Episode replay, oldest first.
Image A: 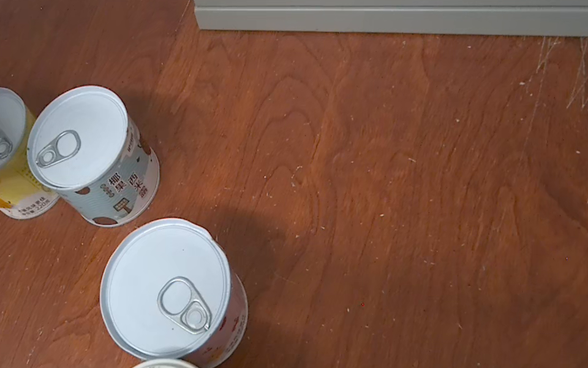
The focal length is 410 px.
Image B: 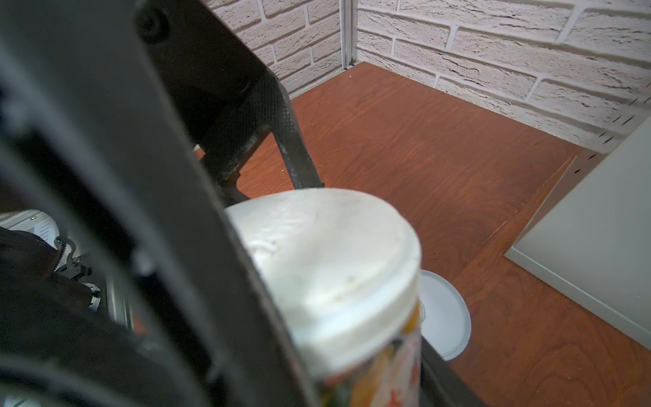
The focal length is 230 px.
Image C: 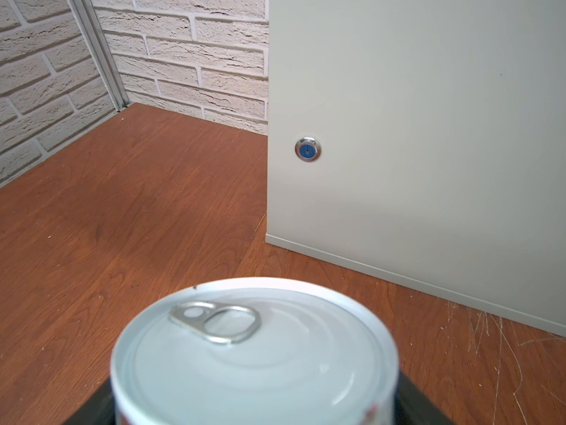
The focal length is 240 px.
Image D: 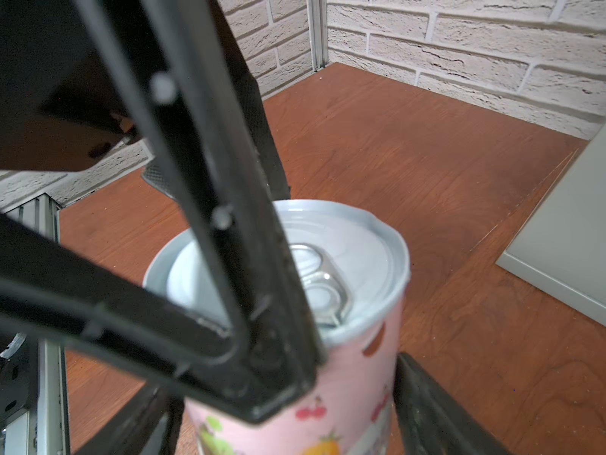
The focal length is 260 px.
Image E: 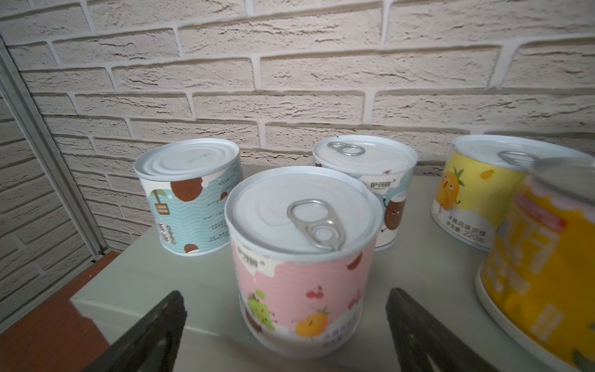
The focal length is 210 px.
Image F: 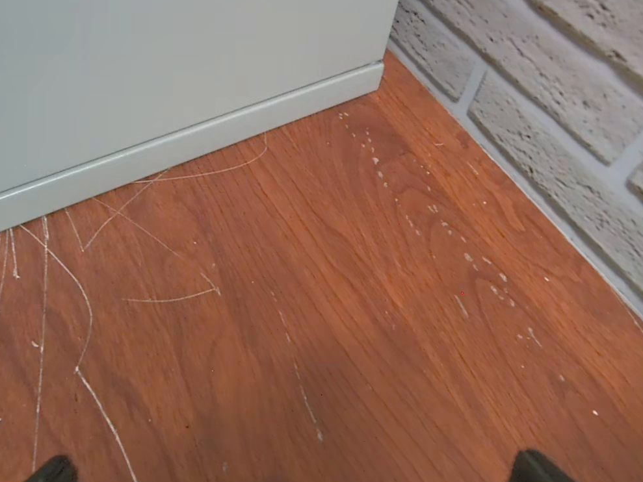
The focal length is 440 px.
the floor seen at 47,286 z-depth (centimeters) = 19.6
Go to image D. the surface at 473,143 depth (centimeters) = 40.9
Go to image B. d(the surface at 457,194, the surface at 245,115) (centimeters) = 36.3
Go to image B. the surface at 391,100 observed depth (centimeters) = 53.3
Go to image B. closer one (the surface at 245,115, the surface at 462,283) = surface at 245,115
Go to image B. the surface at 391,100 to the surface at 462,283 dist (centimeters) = 40.2
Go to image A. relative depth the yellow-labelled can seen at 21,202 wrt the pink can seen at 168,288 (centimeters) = 7.2
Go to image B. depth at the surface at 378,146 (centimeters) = 44.6
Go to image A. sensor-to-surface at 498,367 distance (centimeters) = 24.5
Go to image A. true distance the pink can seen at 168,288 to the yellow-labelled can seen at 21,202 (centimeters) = 16.4
